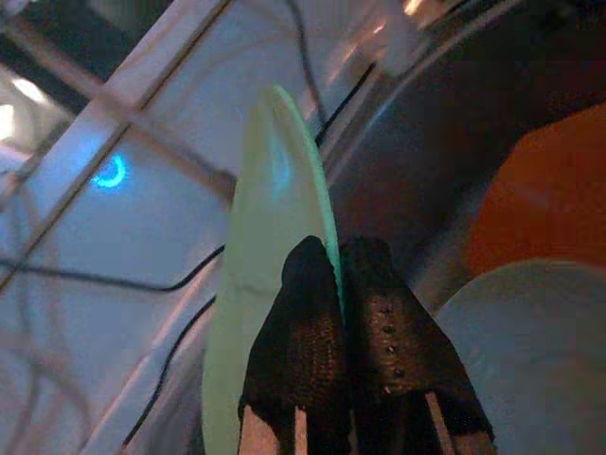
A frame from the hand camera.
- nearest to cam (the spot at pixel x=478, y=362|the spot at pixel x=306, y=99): spot at pixel x=478, y=362
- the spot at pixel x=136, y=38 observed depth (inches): 16
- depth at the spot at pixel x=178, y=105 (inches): 17
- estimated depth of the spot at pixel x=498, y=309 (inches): 11
